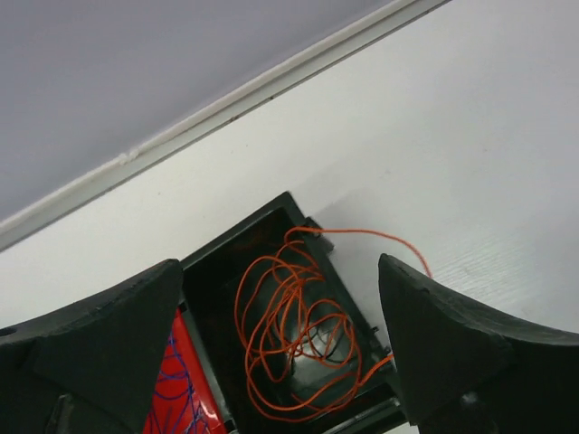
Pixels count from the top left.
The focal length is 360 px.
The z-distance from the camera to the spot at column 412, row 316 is 10.9 centimetres.
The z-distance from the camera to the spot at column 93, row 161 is 44.0 centimetres.
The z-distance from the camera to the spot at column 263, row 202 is 35.8 centimetres.
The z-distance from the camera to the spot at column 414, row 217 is 31.0 centimetres.
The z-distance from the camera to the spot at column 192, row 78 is 37.8 centimetres.
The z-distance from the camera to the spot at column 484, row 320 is 8.0 centimetres.
